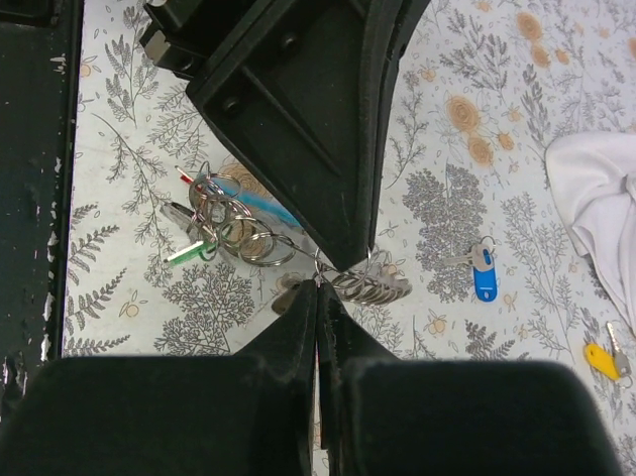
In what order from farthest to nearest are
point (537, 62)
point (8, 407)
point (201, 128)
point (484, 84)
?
point (537, 62) > point (484, 84) > point (201, 128) > point (8, 407)

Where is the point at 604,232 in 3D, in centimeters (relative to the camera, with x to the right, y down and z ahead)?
(29.2, -0.6, 39.8)

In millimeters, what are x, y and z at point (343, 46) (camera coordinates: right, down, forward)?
(8, -61, 126)

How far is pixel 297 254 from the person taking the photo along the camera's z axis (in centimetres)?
29.4

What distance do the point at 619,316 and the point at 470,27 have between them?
34.0cm

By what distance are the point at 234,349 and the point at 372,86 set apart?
0.653ft

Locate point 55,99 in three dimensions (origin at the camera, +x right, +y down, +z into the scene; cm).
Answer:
(-17.7, -9.3, 26.5)

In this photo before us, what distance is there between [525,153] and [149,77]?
14.14 inches

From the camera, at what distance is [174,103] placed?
29.3 cm

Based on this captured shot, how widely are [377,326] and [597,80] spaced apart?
0.439 m

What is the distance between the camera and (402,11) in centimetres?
13.5

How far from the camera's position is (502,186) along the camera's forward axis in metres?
0.384

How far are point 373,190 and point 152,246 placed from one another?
6.99 inches

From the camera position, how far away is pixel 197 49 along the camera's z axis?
0.425 feet

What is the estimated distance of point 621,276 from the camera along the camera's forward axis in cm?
39.6

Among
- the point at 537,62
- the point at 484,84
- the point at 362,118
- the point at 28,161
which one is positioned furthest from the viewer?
the point at 537,62

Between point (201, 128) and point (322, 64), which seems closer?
point (322, 64)

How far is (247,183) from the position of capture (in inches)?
11.67

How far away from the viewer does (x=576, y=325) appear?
37.2cm

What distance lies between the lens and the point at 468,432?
0.099 ft

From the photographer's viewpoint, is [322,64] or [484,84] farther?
[484,84]

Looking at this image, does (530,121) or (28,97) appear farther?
(530,121)
